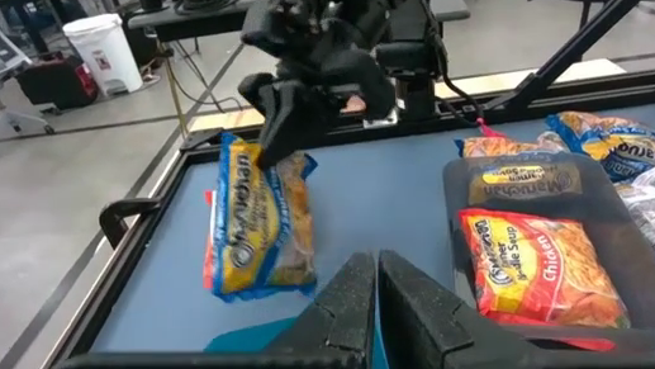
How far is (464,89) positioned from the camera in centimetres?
69.3

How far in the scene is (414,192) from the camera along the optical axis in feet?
1.657

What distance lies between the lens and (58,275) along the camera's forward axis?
184.8cm

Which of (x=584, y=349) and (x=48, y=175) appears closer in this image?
(x=584, y=349)

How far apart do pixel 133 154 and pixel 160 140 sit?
0.195m

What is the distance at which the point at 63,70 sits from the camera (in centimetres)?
340.4

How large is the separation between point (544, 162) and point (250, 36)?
0.312 meters

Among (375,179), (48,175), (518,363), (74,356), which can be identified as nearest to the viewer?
(518,363)

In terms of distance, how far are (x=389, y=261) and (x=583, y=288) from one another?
27.2cm

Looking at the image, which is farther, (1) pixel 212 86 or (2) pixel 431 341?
(1) pixel 212 86

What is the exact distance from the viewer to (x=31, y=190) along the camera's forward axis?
2548 mm

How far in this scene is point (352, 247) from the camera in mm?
444

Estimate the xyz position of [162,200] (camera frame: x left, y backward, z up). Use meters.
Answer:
(0.222, -0.557, -0.023)

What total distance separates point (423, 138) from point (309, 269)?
31.3 centimetres

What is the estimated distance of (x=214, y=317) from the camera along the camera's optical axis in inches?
15.61

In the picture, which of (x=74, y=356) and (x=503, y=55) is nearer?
(x=74, y=356)

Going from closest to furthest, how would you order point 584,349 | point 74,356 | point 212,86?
point 584,349
point 74,356
point 212,86

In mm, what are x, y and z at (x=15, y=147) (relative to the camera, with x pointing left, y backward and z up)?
(2338, -3116, 274)

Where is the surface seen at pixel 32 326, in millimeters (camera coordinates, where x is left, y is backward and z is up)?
(1166, -1620, -562)

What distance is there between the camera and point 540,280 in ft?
0.994

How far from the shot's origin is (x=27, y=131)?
3344 mm

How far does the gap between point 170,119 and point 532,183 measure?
3.035 meters

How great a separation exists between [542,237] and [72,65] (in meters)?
3.957
